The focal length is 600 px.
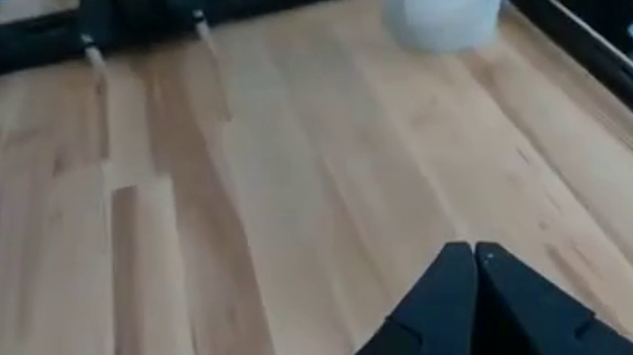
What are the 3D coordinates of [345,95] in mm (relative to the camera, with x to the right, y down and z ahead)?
(27, -72, 530)

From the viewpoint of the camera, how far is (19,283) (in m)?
0.43

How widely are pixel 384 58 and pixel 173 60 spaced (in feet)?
0.68

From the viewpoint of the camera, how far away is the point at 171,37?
650 mm

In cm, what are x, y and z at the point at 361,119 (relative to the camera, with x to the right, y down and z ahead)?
(3.9, -4.9, 50.2)

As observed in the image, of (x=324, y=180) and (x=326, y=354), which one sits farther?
(x=324, y=180)

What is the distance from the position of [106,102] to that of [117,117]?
29 mm

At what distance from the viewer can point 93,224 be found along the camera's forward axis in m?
0.46

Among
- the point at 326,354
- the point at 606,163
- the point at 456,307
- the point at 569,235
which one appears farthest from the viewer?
the point at 606,163

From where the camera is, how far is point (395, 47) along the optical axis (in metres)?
0.58

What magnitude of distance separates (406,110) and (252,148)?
13.0cm

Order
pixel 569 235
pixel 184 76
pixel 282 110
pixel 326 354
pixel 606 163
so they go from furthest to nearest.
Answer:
pixel 184 76
pixel 282 110
pixel 606 163
pixel 569 235
pixel 326 354

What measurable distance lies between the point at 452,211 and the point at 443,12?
0.20 meters

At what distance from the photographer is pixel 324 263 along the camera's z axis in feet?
1.31

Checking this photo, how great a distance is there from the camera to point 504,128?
465mm

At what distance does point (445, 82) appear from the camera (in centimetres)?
52.1

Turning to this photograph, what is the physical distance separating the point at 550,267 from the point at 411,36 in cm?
27.7

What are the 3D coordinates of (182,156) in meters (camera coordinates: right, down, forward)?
(-0.103, -0.017, 0.503)

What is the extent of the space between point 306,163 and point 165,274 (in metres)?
0.13

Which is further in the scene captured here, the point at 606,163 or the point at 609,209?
the point at 606,163

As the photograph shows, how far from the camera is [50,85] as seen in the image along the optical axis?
2.006 feet

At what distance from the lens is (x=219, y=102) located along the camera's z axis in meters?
0.55
